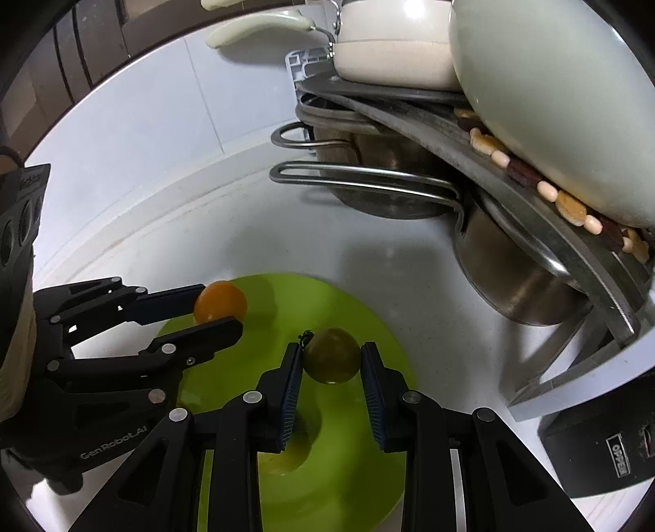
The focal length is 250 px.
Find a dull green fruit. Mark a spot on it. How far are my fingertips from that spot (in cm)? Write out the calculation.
Where the fingertips would meet: at (333, 350), depth ≈ 12.9 cm
Dull green fruit: at (330, 357), depth ≈ 10.9 cm
Forward = object depth - fingertip depth = 10.9 - 12.9 = -2.0 cm
Right of the fingertips ≈ -0.1 cm
Down from the fingertips ≈ -0.3 cm
Total distance = sqrt(forward^2 + right^2 + down^2) = sqrt((-2.0)^2 + (-0.1)^2 + (-0.3)^2) = 2.0 cm
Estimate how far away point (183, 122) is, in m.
0.250
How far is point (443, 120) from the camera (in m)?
0.117
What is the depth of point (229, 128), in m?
0.289
